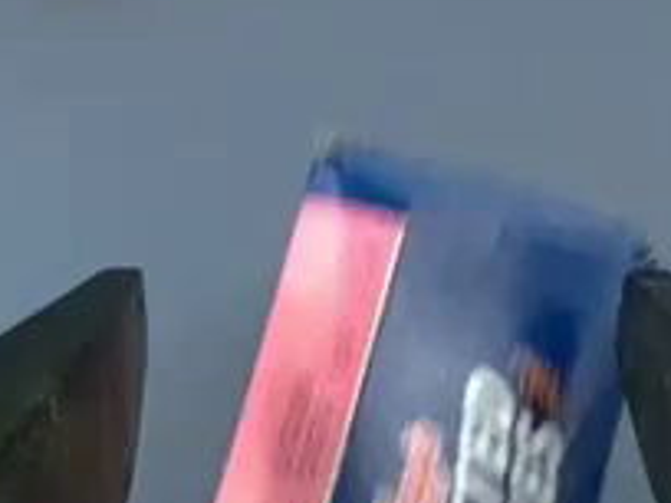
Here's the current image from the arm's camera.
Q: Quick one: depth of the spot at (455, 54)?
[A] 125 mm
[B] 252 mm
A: B
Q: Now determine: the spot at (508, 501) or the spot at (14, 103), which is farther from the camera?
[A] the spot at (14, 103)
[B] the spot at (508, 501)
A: A
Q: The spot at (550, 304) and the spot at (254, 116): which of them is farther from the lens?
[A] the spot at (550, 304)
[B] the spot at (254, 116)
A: B
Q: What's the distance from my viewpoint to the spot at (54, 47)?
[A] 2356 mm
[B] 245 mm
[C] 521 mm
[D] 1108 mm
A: B
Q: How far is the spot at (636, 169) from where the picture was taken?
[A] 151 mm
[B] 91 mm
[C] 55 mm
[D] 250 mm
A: D
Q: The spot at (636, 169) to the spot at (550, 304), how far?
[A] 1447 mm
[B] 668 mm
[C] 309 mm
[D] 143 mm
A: D
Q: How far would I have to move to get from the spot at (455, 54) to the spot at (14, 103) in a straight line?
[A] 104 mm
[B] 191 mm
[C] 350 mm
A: A
